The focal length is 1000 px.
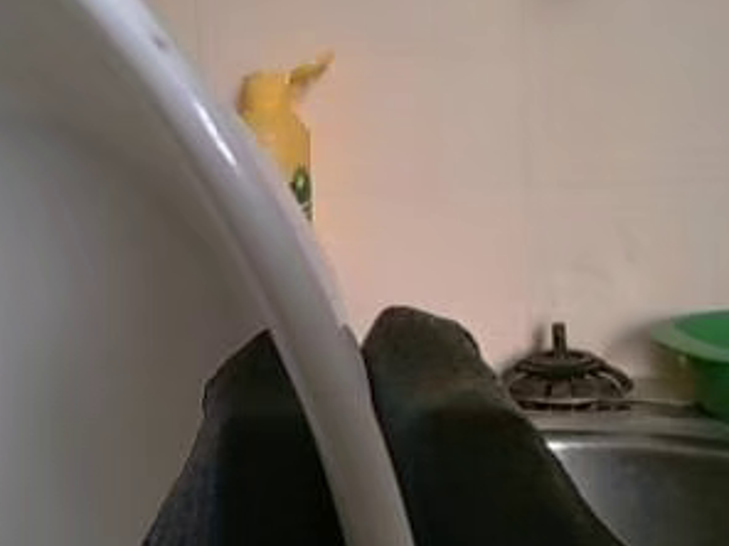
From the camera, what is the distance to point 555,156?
23.12 inches

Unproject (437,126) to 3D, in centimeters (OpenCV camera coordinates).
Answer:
(4.1, -8.6, 59.0)

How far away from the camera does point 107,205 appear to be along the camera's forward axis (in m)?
0.106

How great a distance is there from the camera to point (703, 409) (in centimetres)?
53.2

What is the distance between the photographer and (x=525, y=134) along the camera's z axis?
58.7 cm

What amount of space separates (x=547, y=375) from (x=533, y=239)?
0.278 ft

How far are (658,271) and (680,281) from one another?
1.3 cm

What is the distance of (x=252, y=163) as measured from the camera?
62mm

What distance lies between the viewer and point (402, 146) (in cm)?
59.4

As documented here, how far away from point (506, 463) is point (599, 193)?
0.541 meters

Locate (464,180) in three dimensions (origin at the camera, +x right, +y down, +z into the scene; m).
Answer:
(0.057, -0.055, 0.593)

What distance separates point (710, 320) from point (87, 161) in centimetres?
52.5

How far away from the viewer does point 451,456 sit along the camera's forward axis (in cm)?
6.4

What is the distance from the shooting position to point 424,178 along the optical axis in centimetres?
59.5

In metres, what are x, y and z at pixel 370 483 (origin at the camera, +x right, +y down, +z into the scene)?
(0.000, 0.013, 0.062)

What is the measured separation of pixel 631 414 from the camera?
0.532 meters
